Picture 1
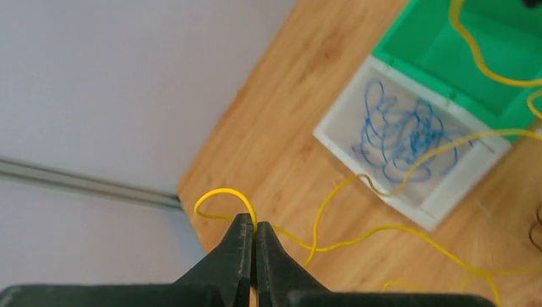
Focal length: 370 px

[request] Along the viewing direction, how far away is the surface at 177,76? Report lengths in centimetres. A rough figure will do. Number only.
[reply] 69
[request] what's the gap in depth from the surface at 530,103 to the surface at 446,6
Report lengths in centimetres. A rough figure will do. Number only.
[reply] 10
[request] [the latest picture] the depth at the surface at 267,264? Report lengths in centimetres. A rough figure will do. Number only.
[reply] 9
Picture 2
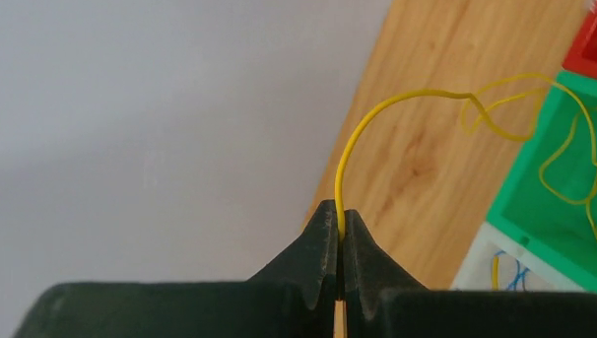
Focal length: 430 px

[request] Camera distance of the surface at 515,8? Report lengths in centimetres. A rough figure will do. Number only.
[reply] 38
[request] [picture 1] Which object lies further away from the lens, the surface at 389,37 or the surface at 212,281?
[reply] surface at 389,37
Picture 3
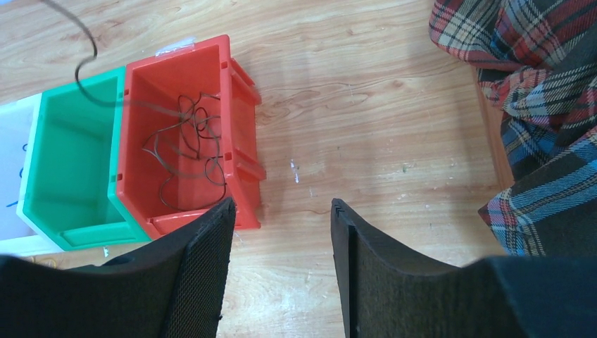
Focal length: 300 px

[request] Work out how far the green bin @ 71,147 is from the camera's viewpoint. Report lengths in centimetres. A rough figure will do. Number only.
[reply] 36
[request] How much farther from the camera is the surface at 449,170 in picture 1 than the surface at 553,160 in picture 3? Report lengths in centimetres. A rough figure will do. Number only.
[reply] 28
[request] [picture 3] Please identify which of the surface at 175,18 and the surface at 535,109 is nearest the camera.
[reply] surface at 535,109
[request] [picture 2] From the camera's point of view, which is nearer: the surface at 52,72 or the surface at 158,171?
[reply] surface at 52,72
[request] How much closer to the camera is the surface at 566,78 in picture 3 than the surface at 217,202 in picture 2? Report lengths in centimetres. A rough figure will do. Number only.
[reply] 42
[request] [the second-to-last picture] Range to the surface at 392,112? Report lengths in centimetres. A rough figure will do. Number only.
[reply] 51
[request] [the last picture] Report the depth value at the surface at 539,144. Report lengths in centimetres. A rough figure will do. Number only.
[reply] 18
